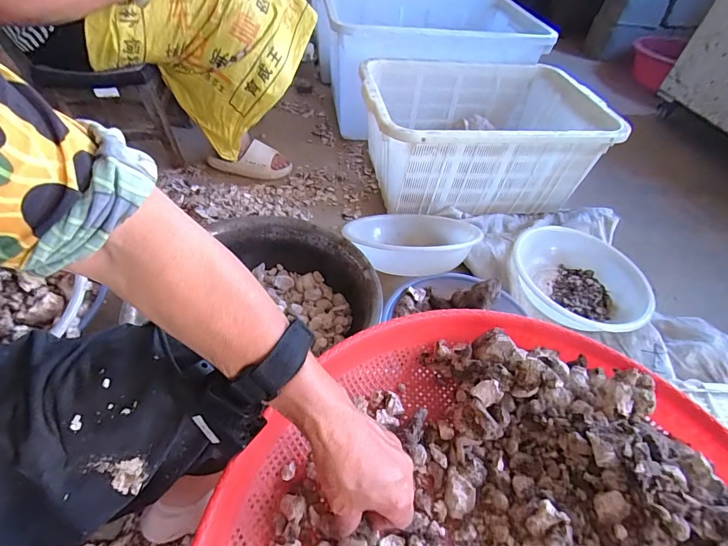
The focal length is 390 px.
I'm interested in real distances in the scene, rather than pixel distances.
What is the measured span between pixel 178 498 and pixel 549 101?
51.71 inches

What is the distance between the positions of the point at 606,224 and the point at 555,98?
16.83 inches

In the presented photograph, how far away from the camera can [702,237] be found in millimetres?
1174

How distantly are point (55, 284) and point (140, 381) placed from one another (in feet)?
1.655

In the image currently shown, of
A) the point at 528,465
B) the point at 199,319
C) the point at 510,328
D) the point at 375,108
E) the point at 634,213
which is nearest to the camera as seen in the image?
the point at 199,319

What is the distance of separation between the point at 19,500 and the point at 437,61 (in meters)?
1.252

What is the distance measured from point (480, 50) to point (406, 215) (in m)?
0.570

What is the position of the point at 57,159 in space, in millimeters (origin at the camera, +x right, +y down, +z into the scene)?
(-144, -53, 183)

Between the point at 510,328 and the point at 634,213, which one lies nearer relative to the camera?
the point at 510,328

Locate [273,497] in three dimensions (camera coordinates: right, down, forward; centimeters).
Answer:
(-8.1, 20.3, 35.3)

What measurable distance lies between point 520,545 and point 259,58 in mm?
1065

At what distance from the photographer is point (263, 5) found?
93.9cm

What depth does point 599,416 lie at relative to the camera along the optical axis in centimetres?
37.8

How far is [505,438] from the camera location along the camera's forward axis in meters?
0.402

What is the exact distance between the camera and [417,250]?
0.753m

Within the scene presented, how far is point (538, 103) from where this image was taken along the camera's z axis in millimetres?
1190

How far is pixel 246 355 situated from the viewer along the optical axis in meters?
0.248

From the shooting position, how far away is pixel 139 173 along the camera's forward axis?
0.212 meters

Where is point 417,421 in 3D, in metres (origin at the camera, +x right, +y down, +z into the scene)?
(0.054, 0.150, 0.392)

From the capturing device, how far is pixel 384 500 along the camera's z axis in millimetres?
283

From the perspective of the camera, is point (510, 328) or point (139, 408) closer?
point (139, 408)

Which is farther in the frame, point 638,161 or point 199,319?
point 638,161

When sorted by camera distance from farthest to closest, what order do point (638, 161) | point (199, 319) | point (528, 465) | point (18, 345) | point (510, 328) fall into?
1. point (638, 161)
2. point (510, 328)
3. point (528, 465)
4. point (18, 345)
5. point (199, 319)
